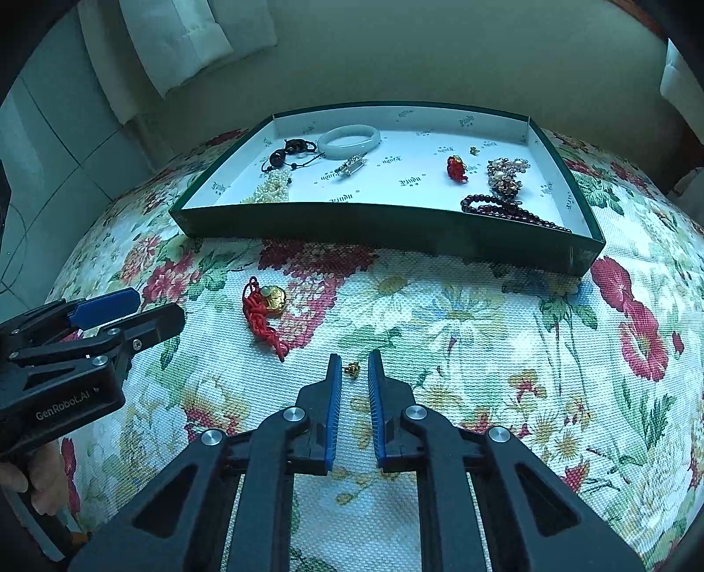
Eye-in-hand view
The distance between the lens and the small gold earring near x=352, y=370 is 5.2 in.
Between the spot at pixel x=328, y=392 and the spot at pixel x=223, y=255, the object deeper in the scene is the spot at pixel x=223, y=255.
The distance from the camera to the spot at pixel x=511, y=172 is 7.0 in.
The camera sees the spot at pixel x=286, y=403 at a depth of 4.9 in.
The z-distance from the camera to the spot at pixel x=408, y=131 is 10.6 in.
